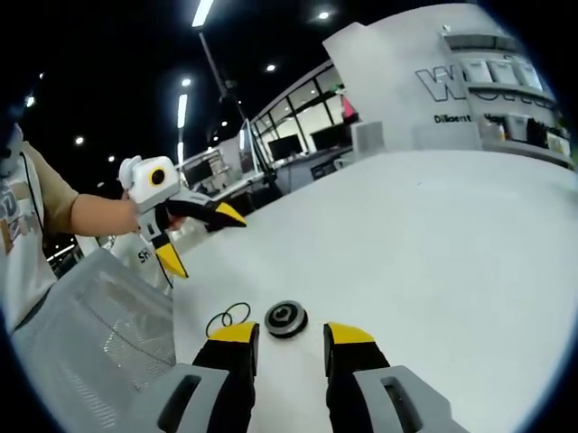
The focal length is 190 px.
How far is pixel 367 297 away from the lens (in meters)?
0.181

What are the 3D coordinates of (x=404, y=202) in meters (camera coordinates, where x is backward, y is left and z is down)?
(-0.341, -0.233, -0.057)

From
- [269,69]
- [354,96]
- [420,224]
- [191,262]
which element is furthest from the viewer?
[269,69]

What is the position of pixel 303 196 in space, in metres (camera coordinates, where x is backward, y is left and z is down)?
(-0.644, -0.044, -0.116)

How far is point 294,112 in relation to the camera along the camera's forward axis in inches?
136.38

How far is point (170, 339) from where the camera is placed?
24.1cm

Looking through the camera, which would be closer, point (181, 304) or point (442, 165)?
point (181, 304)

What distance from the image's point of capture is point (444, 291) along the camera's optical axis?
138 mm

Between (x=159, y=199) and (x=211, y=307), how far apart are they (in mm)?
177

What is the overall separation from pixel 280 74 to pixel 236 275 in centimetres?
371.8

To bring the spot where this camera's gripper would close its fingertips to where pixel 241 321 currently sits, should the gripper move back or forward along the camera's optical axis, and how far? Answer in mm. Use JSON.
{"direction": "forward", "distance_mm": 84}

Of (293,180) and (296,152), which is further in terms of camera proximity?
(296,152)

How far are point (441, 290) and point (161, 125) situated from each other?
4.062 metres

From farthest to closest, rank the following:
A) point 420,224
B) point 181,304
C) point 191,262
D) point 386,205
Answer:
1. point 191,262
2. point 386,205
3. point 181,304
4. point 420,224

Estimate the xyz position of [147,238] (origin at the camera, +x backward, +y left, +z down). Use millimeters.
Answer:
(-185, 174, 10)

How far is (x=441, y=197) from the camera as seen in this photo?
299 millimetres

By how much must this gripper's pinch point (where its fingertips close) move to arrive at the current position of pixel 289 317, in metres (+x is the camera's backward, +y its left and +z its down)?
(-0.044, 0.005, 0.021)

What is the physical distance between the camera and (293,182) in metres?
2.234

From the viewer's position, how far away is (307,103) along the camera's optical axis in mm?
3108

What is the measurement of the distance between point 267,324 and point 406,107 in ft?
7.569

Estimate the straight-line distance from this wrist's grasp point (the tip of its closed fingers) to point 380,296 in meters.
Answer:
0.102

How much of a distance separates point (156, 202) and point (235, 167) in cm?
443.9

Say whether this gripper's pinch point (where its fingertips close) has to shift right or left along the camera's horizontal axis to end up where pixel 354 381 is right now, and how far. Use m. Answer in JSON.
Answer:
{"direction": "right", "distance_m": 0.019}

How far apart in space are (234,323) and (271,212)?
0.421 meters

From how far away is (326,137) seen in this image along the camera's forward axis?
9.694ft

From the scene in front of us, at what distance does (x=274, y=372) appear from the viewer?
13.6cm
